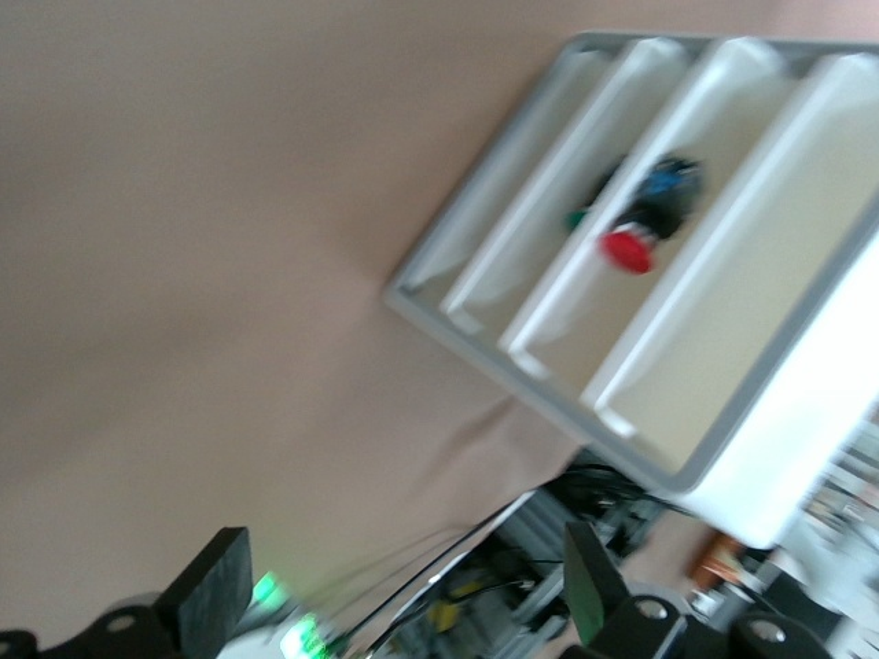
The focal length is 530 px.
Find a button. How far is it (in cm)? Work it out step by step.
Pixel: (631, 247)
Edges: (601, 237), (652, 263)
Size in pixels = √((652 − 601)² + (263 − 237)²) = 57 px
Actual size ≈ 3.8 cm
Depth = focal length × actual size / size in pixels = 530 × 3.8 / 57 = 35.3 cm
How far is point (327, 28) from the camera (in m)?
0.337
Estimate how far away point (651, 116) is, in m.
0.426
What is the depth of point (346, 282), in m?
0.436
